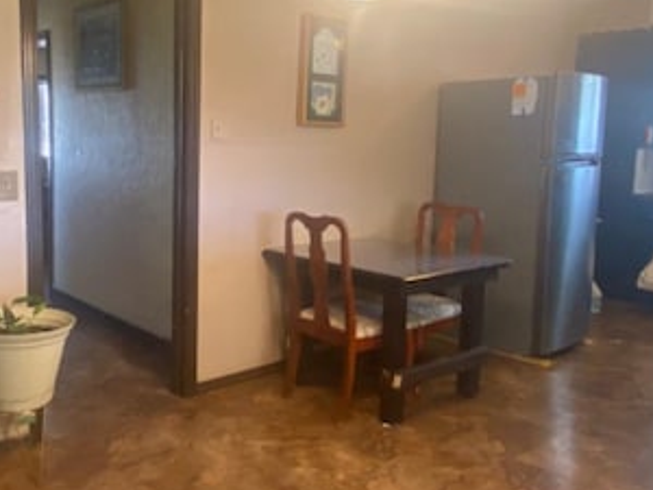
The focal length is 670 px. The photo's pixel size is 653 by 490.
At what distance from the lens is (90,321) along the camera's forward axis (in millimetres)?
4381

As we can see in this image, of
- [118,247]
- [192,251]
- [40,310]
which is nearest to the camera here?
[40,310]

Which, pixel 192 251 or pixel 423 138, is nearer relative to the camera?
pixel 192 251

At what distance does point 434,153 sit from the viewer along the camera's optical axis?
4666 mm

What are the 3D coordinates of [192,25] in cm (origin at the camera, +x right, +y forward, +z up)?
(-64, 307, 105)

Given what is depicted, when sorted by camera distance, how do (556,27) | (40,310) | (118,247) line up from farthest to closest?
1. (556,27)
2. (118,247)
3. (40,310)

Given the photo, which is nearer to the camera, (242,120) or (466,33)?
(242,120)

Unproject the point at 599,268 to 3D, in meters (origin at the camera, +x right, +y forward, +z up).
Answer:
(2.10, 5.92, -0.17)

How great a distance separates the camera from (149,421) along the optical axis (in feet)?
10.1

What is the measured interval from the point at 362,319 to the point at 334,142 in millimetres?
1116

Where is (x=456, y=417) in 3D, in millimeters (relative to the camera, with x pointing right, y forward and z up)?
(577, 3421, -809)

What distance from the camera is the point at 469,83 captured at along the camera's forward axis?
444 cm

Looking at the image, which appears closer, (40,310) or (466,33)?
(40,310)

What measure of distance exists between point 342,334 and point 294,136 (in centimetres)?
112

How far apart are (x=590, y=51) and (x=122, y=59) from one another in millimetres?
3904

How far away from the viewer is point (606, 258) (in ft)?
19.3

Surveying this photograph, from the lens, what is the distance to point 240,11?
3301 mm

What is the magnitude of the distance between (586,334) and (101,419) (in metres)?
3.26

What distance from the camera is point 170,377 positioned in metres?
3.53

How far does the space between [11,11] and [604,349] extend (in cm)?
396

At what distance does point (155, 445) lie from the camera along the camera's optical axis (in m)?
2.86

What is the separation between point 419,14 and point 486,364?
220 cm

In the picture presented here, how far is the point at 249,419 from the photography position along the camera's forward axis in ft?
10.5
